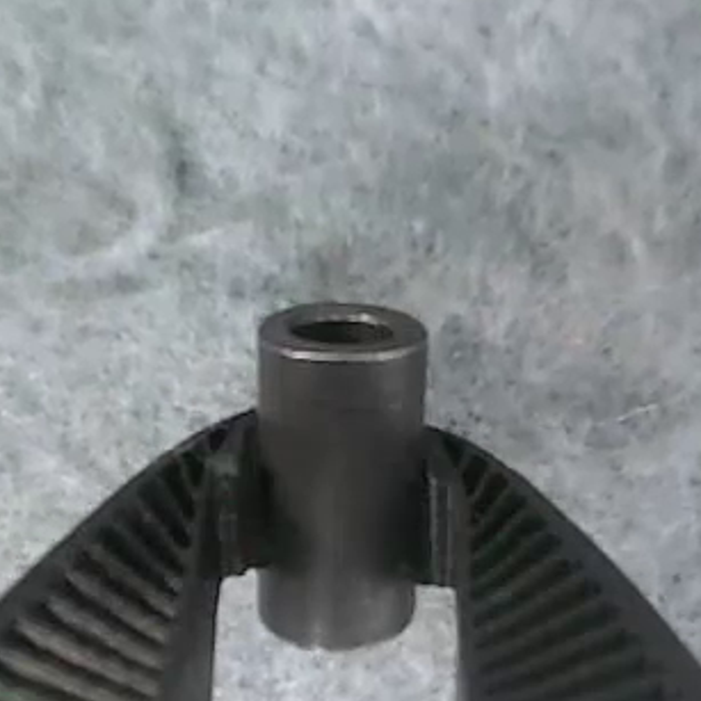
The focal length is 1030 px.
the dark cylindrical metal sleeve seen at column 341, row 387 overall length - 39 mm.
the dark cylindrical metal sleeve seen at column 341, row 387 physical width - 18 mm.
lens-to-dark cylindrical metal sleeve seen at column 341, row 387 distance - 109 mm.
